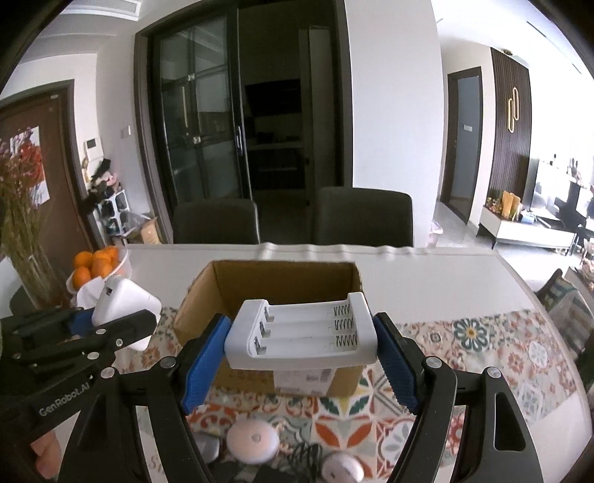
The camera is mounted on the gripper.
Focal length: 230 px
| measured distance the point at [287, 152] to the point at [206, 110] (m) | 1.8 |
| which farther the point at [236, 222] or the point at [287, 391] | point at [236, 222] |
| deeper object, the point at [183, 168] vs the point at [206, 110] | point at [183, 168] |
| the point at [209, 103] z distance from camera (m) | 1.3 |
